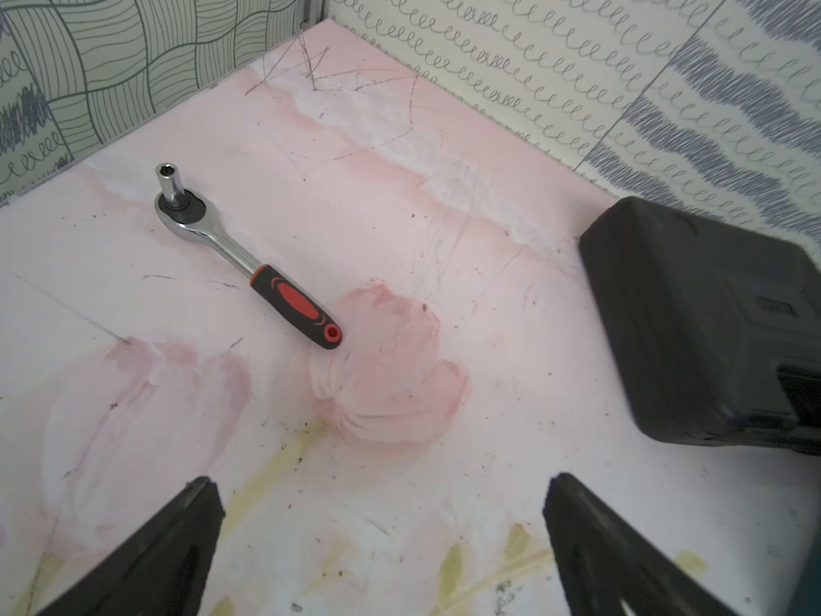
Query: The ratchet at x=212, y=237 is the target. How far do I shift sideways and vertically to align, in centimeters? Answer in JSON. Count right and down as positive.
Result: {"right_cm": -11.5, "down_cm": -1.9}
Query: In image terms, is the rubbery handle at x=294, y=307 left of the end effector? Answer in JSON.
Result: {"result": true}
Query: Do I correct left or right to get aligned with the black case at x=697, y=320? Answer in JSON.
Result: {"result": "right"}
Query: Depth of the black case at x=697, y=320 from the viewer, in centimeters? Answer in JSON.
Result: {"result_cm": 24.2}
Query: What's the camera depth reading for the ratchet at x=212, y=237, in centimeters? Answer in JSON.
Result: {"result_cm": 23.1}
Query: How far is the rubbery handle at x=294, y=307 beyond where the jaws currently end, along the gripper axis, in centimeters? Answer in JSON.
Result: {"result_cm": 12.6}
